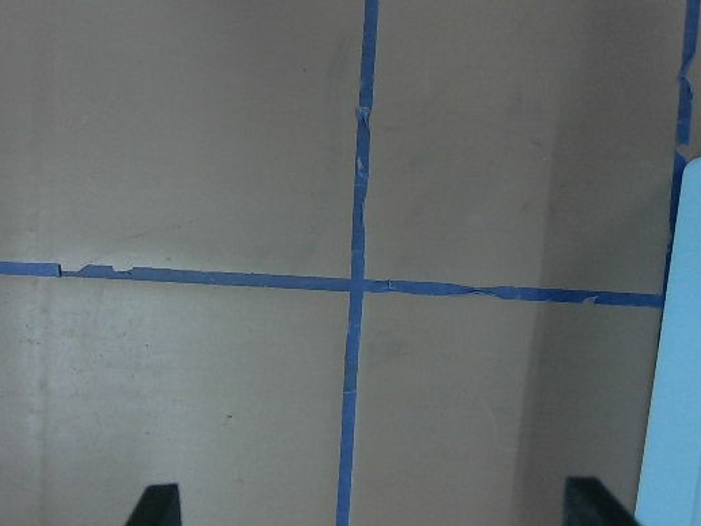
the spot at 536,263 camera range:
48.9 centimeters
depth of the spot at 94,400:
49.2 centimeters
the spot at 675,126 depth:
48.3 centimeters
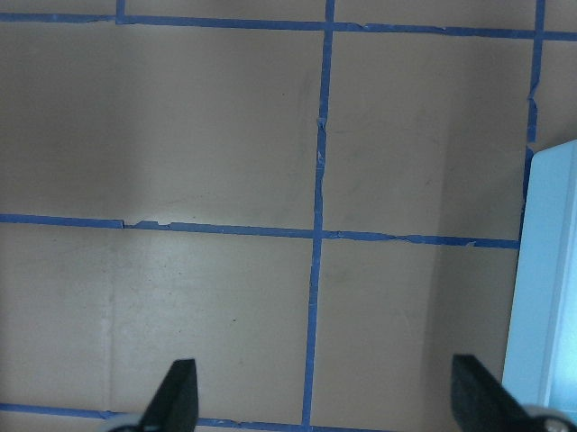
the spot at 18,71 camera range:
49.3 centimeters
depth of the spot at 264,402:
51.1 centimeters
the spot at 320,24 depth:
47.7 centimeters
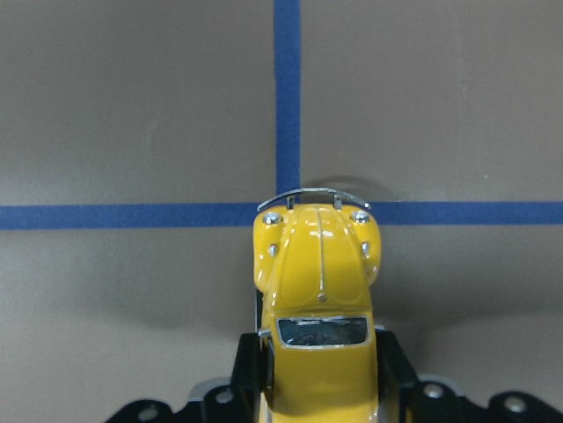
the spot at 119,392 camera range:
17.8 centimeters
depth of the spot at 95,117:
16.6 centimeters
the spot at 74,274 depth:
17.2 centimeters
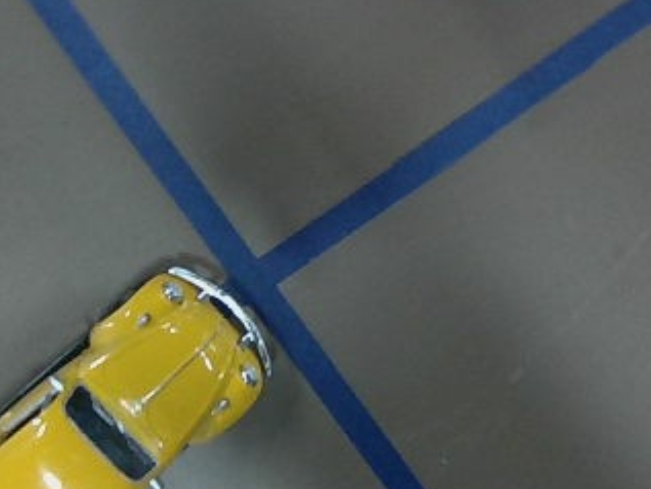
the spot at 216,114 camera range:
28.6 centimeters
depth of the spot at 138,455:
26.2 centimeters
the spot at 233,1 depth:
28.2 centimeters
